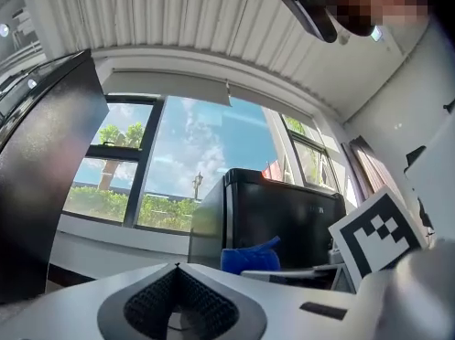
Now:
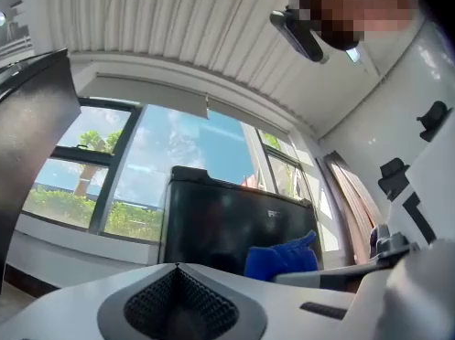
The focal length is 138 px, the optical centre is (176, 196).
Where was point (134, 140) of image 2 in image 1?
[158, 133]
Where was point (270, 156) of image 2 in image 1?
[295, 142]
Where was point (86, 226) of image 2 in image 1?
[120, 220]
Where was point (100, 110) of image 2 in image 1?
[117, 105]
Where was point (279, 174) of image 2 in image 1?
[305, 160]
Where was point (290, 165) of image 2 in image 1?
[316, 151]
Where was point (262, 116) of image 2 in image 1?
[285, 100]
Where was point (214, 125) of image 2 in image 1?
[237, 112]
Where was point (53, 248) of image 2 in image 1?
[94, 243]
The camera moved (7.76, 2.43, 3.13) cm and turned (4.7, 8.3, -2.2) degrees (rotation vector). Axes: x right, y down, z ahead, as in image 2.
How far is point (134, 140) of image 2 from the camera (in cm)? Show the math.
Same point in image 1: (158, 133)
Lens distortion: small
Without the rotation = (158, 133) rotated by (-4.7, -8.3, 2.2) degrees = (140, 144)
Parallax in x = 140 - 134 = 6 px, too small to triangulate
Estimated depth ≈ 132.0 cm
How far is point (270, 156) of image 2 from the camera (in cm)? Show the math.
Same point in image 1: (295, 142)
Lens distortion: too large to triangulate
Estimated depth ≈ 189.5 cm
